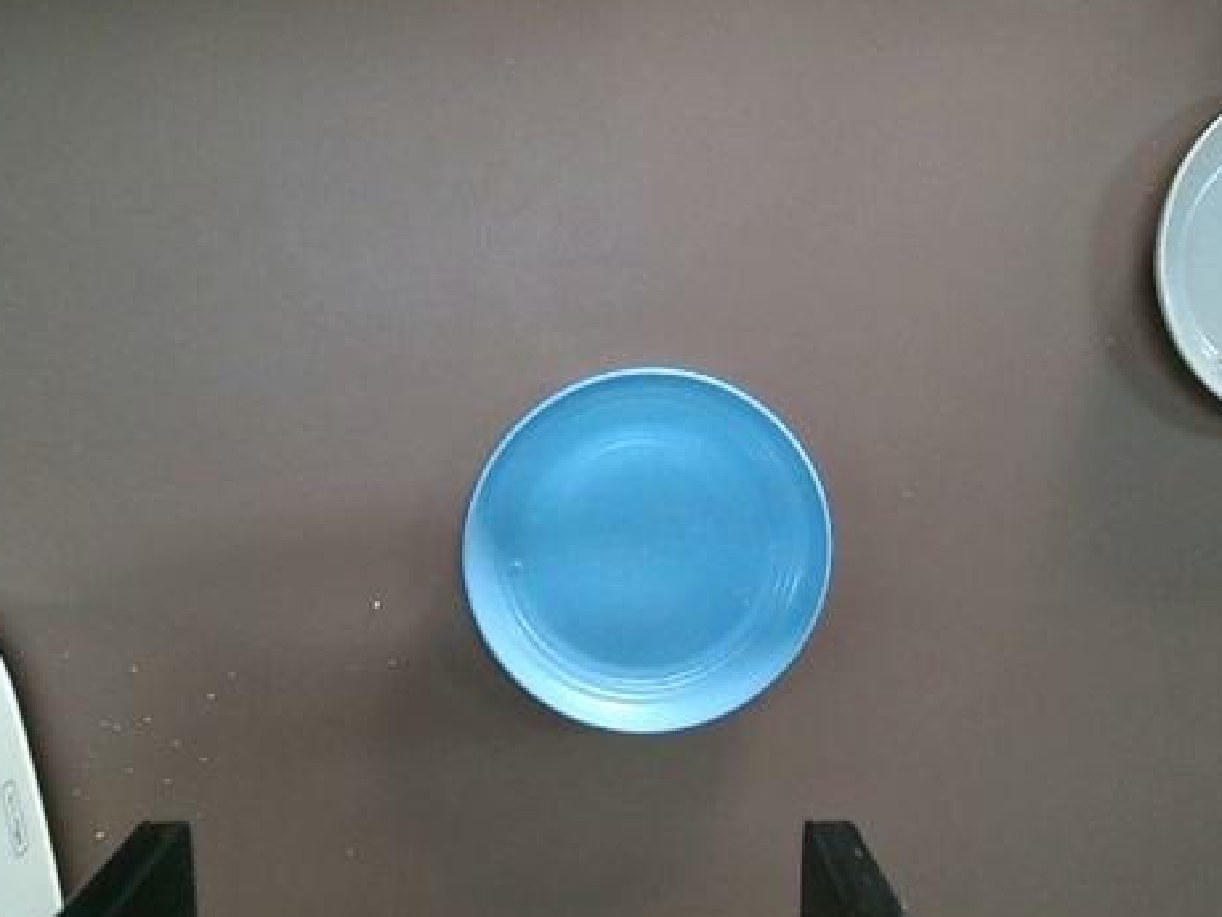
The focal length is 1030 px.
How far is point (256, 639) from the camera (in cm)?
56.1
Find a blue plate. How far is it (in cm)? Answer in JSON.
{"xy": [649, 551], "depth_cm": 56.7}
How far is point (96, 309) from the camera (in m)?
0.54
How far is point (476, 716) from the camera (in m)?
0.57
